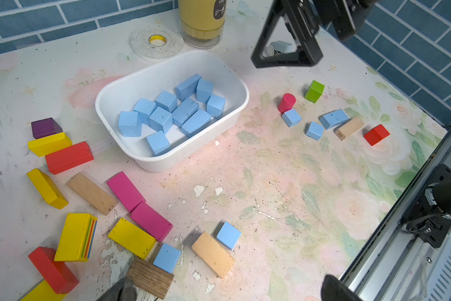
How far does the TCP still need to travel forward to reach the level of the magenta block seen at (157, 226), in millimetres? 156 mm in the pointing direction.
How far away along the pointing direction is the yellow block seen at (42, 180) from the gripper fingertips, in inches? Around 7.0 in to go.
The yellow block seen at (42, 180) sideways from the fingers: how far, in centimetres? Roughly 26.7 cm to the left.
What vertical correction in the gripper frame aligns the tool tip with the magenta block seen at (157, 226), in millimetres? Go 111 mm down.
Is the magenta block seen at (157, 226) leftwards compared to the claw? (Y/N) Y.
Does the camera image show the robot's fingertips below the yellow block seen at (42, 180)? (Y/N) Y.
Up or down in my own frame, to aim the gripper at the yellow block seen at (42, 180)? Move the gripper down.
